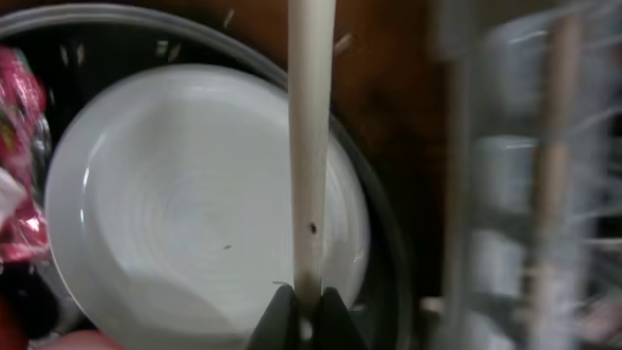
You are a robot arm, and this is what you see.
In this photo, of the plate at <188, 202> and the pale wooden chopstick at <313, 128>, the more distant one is the plate.
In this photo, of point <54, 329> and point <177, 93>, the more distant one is point <54, 329>.
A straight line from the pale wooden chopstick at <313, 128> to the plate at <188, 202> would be 159 millimetres long.
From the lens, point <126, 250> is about 220 millimetres away.
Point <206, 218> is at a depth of 214 millimetres.
